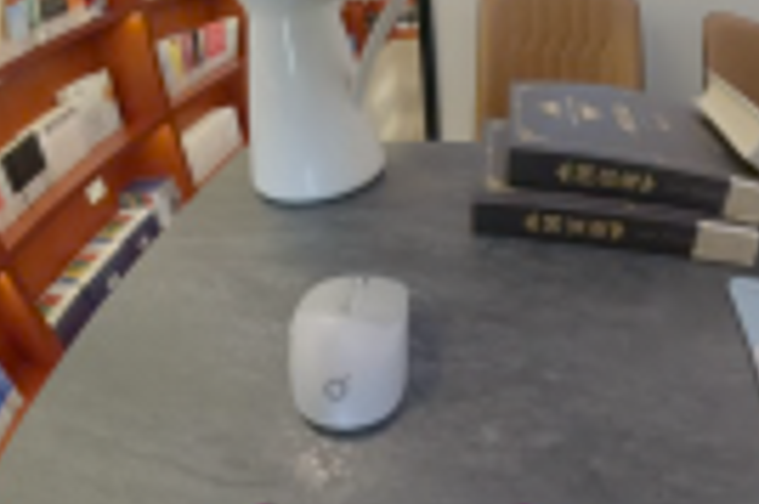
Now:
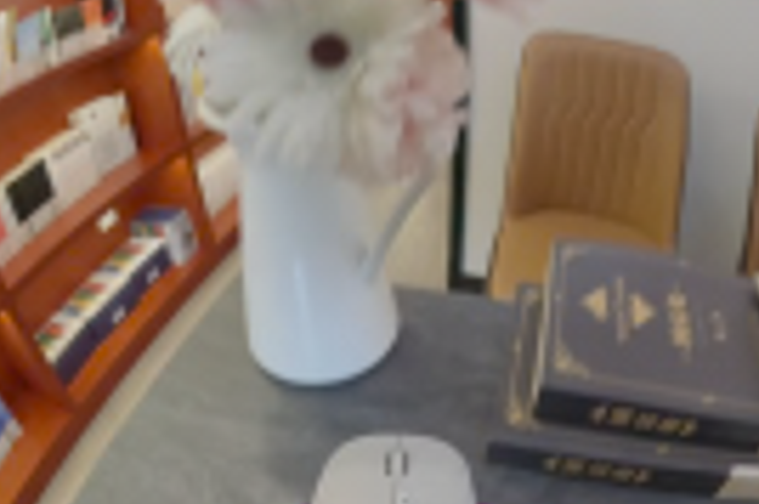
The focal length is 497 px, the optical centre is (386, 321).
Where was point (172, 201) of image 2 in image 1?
[159, 171]
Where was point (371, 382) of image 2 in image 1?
[364, 195]
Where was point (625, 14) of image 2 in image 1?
out of view
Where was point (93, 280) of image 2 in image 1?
[86, 251]
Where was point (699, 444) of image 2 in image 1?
[663, 203]
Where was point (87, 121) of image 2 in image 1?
[74, 98]
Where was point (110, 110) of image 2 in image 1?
[95, 86]
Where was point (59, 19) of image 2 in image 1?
[45, 2]
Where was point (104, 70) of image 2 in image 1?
[88, 49]
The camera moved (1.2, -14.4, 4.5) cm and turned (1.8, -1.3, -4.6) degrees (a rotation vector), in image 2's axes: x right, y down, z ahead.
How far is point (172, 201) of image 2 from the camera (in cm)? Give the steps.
In image 1: (159, 171)
Lens distortion: too large to triangulate
Estimated depth ≈ 171.0 cm
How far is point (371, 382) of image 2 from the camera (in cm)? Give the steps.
In image 1: (364, 195)
Lens distortion: small
With the camera's turn undone = (364, 195) rotated by (-1.8, 1.3, 4.6) degrees = (385, 211)
Parallax in y = 211 − 382 = -171 px
Pixels from centre = 211 − 321 = -110 px
Depth = (focal length × move down − pixels from centre × move ahead) ÷ parallax = (497 × (-14.4) − (-110) × 4.5) ÷ (-171) = (-7156.8 − (-495)) ÷ (-171) = -6661.8 ÷ (-171) = 39.0 cm
